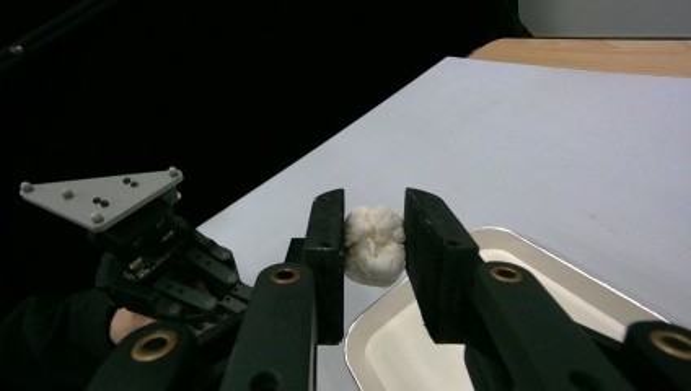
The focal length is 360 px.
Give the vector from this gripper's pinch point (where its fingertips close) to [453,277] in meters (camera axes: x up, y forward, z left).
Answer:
(-0.010, -0.040, -0.014)

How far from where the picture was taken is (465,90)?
1.586 feet

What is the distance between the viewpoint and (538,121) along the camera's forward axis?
0.36 metres

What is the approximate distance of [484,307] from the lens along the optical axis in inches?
2.48

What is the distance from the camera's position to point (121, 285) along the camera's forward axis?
212 mm

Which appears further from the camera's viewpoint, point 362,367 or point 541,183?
point 541,183

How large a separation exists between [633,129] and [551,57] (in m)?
0.22

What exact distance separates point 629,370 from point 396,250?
4.9 cm

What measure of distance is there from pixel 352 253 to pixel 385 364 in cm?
18.3

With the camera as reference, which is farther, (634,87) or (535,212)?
(634,87)

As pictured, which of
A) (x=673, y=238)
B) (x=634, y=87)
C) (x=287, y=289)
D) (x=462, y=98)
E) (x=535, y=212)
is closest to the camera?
(x=287, y=289)

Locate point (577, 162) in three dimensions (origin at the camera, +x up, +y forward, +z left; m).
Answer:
(0.028, 0.297, -0.196)

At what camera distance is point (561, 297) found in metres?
0.22

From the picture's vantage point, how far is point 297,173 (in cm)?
53.0

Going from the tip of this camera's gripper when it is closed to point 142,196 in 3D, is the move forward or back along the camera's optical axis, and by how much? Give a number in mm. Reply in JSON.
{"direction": "forward", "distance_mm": 88}

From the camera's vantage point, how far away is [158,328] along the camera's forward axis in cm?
5.9

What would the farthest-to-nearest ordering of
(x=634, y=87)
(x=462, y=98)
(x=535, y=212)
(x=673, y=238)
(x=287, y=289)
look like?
(x=462, y=98), (x=634, y=87), (x=535, y=212), (x=673, y=238), (x=287, y=289)

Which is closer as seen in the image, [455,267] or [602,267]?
[455,267]

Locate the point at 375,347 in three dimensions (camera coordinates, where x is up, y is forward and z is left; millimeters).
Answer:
(-110, 254, -22)

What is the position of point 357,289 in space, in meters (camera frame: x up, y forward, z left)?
(-0.081, 0.305, -0.011)

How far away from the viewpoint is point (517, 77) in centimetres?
44.7

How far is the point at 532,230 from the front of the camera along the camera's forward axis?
0.27 meters

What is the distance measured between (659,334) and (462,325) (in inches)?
1.25

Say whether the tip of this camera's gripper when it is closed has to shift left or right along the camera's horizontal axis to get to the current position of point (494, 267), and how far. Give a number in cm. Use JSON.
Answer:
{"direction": "right", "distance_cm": 2.1}

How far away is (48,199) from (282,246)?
237mm

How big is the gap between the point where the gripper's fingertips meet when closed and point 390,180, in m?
0.30

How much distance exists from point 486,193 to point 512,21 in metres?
1.33
